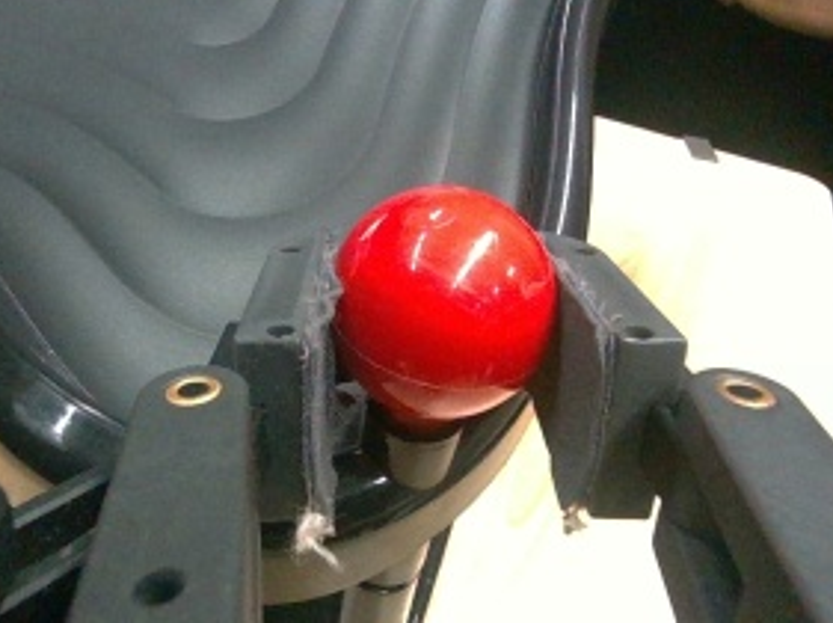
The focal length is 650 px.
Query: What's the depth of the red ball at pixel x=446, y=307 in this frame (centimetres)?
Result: 8.4 centimetres.
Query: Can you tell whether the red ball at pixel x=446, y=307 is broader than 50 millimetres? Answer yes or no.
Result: No.
